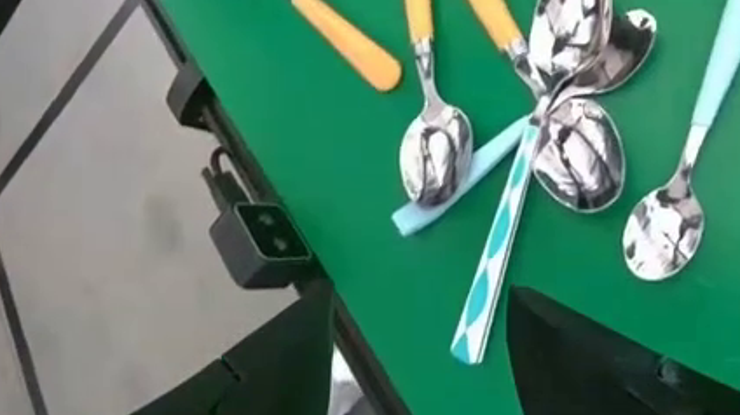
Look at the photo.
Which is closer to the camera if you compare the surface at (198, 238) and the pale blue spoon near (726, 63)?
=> The pale blue spoon near (726, 63).
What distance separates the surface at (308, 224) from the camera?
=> 13.8 inches.
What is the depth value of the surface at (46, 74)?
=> 80.9 inches.
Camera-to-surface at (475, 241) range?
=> 11.5 inches.
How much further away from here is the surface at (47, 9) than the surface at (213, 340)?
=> 24.3 inches.
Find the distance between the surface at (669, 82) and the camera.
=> 10.1 inches.
